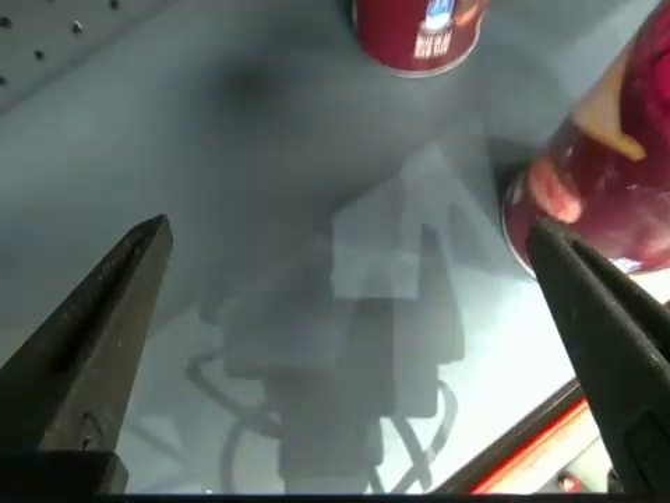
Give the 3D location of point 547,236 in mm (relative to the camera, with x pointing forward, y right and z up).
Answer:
(119, 55, 4)

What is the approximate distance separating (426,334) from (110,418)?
0.14 meters

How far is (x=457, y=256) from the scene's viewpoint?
0.21 m

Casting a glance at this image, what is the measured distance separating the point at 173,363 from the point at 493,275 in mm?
148

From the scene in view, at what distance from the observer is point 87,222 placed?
22.1 cm

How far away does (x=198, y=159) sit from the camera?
227mm

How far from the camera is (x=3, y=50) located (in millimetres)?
226

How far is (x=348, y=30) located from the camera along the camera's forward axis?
0.24 meters

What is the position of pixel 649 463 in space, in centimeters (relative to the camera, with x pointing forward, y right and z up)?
(8.1, 5.5, -3.7)

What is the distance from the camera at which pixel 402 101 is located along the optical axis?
0.23 meters

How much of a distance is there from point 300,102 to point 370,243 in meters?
0.08

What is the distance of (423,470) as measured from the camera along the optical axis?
0.603ft

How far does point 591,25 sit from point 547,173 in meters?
0.14

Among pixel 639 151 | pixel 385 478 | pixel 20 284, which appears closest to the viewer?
pixel 639 151

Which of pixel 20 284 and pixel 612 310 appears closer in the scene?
pixel 612 310

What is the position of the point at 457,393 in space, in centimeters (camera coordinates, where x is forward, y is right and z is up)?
(19.2, 5.1, -5.9)

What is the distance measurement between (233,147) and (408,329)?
0.12 metres

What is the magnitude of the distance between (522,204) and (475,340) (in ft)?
0.20

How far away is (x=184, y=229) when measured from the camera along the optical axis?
0.713 ft

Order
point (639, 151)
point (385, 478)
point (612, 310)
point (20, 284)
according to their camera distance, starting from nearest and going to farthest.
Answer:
1. point (612, 310)
2. point (639, 151)
3. point (385, 478)
4. point (20, 284)

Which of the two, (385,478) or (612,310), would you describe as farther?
(385,478)

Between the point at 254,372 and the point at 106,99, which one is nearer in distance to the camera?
the point at 254,372

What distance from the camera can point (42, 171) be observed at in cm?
23.2
